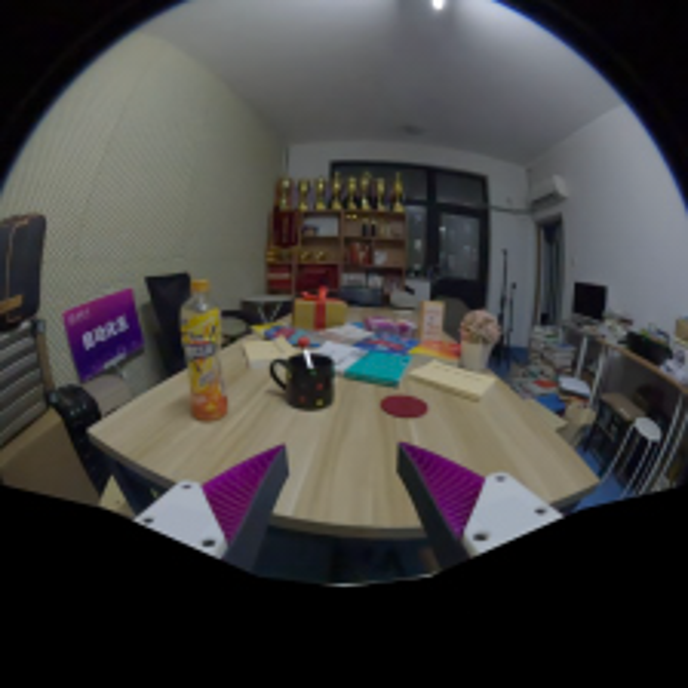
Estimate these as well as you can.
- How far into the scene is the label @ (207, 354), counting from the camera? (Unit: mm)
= 351
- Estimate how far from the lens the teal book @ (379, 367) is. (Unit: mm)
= 628
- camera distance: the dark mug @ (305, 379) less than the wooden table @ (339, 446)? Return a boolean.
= False
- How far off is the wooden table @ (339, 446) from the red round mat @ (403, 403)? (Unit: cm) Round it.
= 18
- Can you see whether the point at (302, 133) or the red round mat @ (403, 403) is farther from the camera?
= point at (302, 133)
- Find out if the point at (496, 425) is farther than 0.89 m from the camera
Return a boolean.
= False
